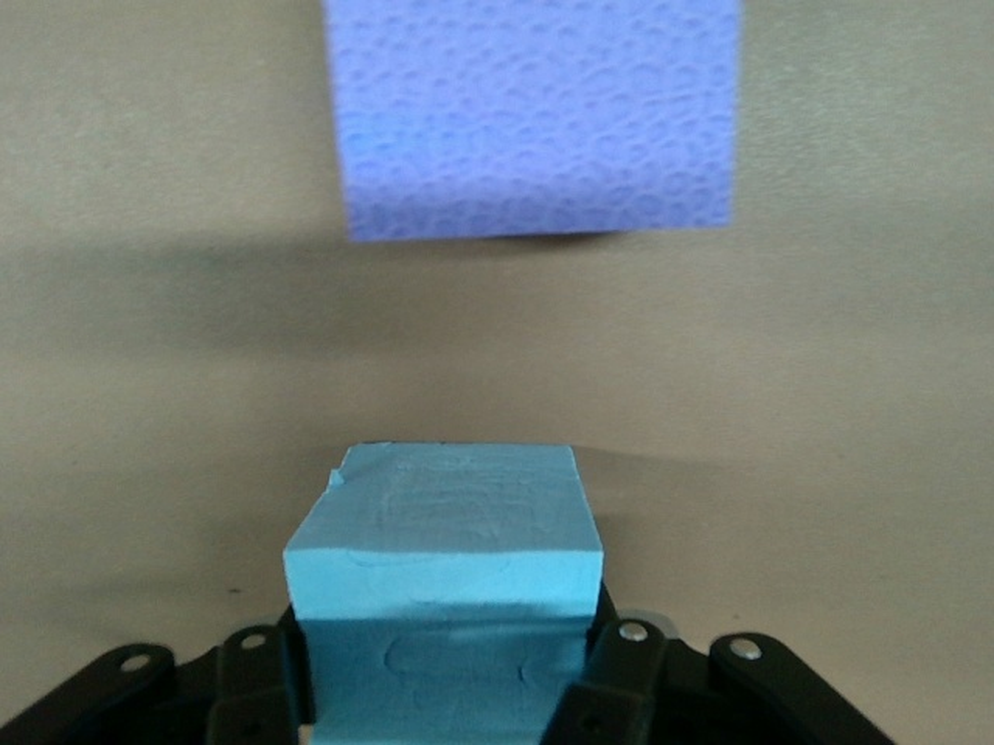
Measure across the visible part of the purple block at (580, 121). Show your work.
Physical size ≈ 6.2 cm
Endpoints: (336, 121), (735, 121)
Size in pixels = 735 - 336 = 399 px
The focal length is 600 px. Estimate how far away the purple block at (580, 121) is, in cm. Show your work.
Depth = focal length * physical size / size in pixels = 600 * 6.2 / 399 = 9.3 cm
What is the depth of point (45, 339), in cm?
16.1
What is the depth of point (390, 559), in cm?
11.2
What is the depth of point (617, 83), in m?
0.090
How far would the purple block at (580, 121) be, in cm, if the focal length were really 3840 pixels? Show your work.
Depth = focal length * physical size / size in pixels = 3840 * 6.2 / 399 = 59.7 cm
